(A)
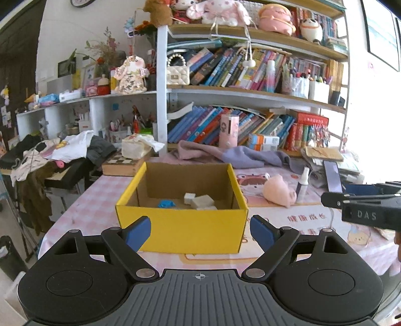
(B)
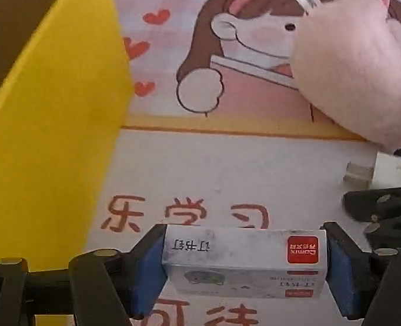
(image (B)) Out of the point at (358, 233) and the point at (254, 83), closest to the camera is the point at (358, 233).
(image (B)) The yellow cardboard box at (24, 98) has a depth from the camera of 17.4 centimeters.
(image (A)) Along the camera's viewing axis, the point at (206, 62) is 74.5 centimeters out.
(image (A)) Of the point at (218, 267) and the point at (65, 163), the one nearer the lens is the point at (218, 267).
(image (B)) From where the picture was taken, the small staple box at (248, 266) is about 12.2 centimeters away.
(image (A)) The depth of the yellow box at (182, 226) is 32.2 centimeters.
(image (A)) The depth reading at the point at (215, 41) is 64.9 centimeters.
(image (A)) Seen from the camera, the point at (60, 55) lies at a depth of 85.2 centimeters.
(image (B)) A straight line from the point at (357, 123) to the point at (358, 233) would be 6.7 centimeters long.
